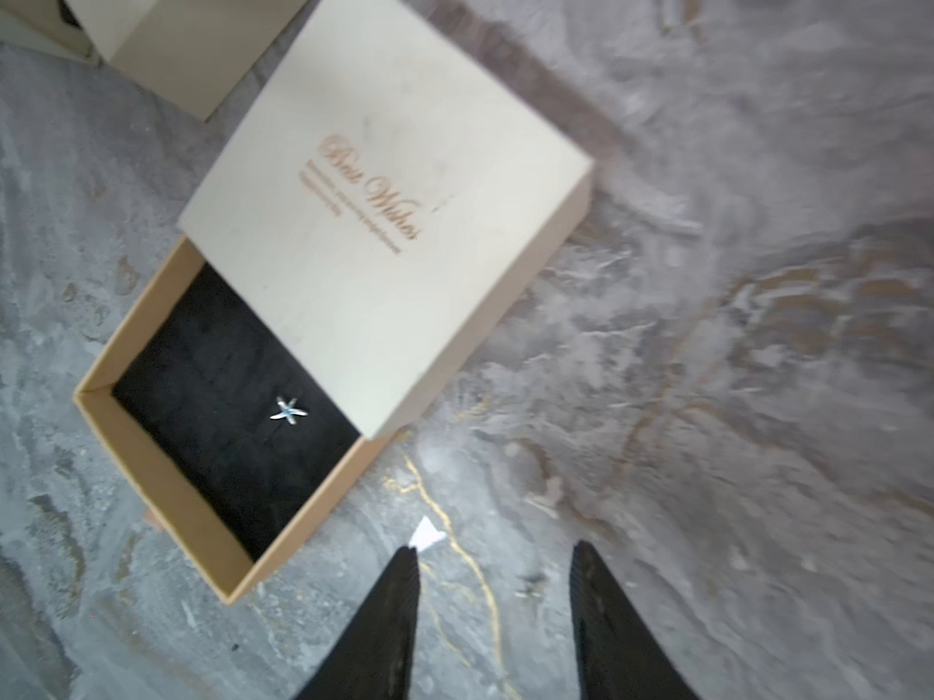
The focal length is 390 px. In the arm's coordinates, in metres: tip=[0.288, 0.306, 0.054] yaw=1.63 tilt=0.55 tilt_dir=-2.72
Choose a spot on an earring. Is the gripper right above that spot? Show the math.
Earring: pixel (289, 410)
Where the gripper would land: (525, 510)
Error right in the image ≈ -0.083 m
Error up in the image ≈ 0.030 m
Image right, in the arm's axes = (cos(yaw), sin(yaw)) = (cos(1.63), sin(1.63)) = (-0.059, 0.998)
Image up, in the arm's axes = (-sin(yaw), cos(yaw)) = (-0.998, -0.059)
Move = error right * image right + error up * image up = -0.083 * (-0.059, 0.998) + 0.030 * (-0.998, -0.059) = (-0.025, -0.085) m
Goal = tip + move = (0.288, 0.306) + (-0.025, -0.085) = (0.263, 0.221) m
Length of the move = sqrt((-0.025)^2 + (-0.085)^2) = 0.089 m
Lined up (within 0.02 m)? 0.089 >= 0.02, so no
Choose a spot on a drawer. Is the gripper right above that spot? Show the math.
Drawer: pixel (160, 478)
Where the gripper would land: (525, 510)
Error right in the image ≈ -0.134 m
Error up in the image ≈ 0.006 m
Image right, in the arm's axes = (cos(yaw), sin(yaw)) = (cos(1.63), sin(1.63)) = (-0.059, 0.998)
Image up, in the arm's axes = (-sin(yaw), cos(yaw)) = (-0.998, -0.059)
Move = error right * image right + error up * image up = -0.134 * (-0.059, 0.998) + 0.006 * (-0.998, -0.059) = (0.002, -0.134) m
Goal = tip + move = (0.288, 0.306) + (0.002, -0.134) = (0.290, 0.172) m
Length of the move = sqrt(0.002^2 + (-0.134)^2) = 0.134 m
Lined up (within 0.02 m)? 0.134 >= 0.02, so no
